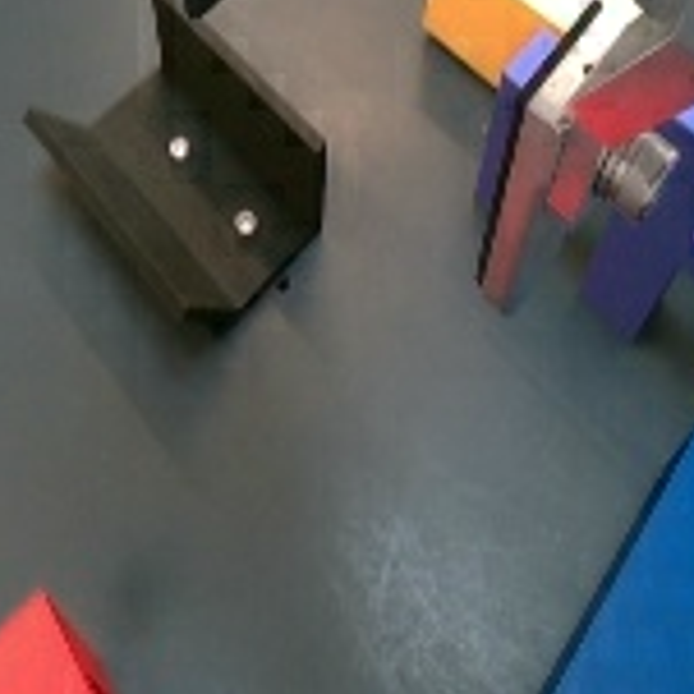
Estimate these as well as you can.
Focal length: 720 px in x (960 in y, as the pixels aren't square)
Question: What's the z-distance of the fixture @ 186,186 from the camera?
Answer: Maybe 13.9 inches.

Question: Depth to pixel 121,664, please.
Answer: The camera is 10.9 inches from pixel 121,664.

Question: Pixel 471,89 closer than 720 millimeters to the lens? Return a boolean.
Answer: true

